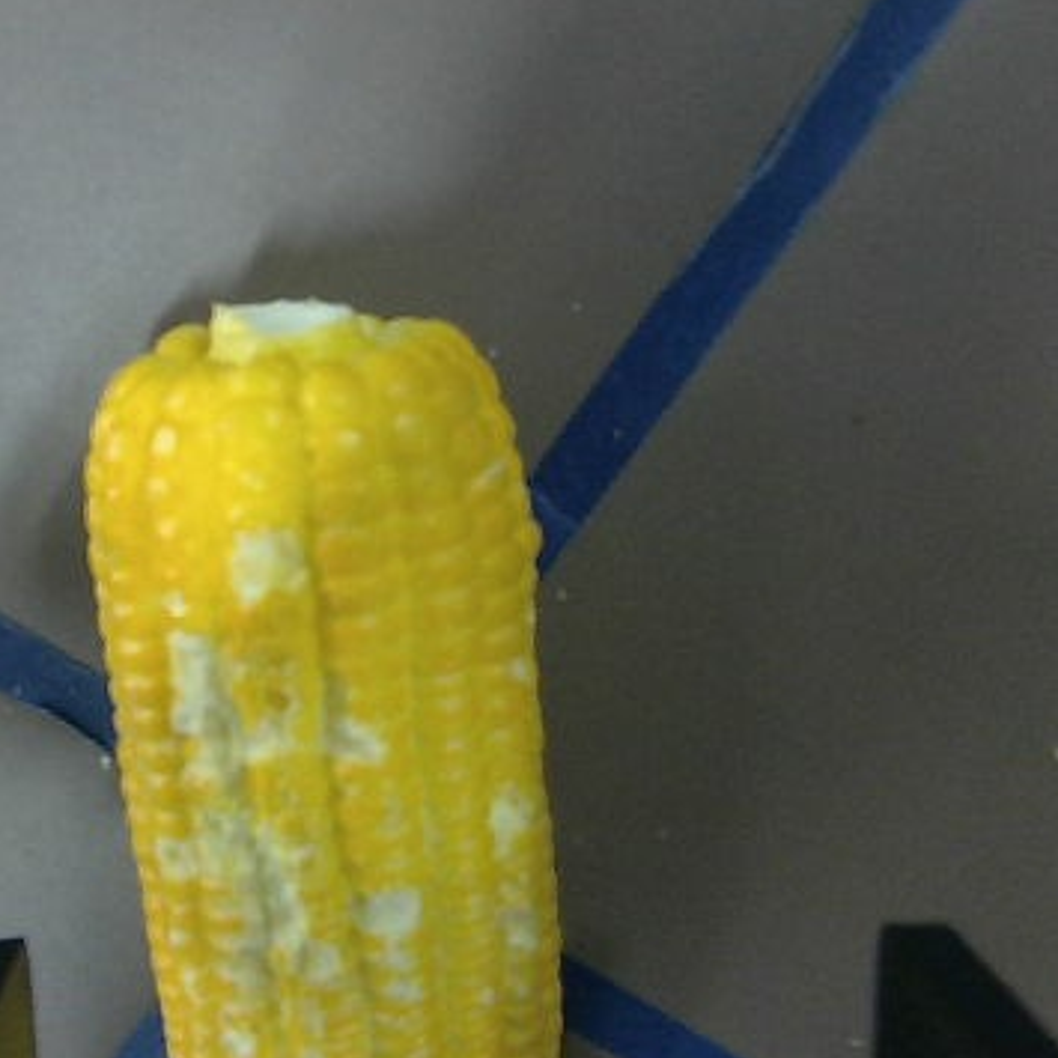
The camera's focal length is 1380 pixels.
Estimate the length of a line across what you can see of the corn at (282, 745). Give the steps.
Real size ≈ 4.8 cm
Edges: (120, 754), (540, 733)
Size in the image = √((540 - 120)² + (754 - 733)²) = 421 px
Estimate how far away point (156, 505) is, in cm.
14.5
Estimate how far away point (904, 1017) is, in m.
0.137
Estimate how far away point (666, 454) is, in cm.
19.1
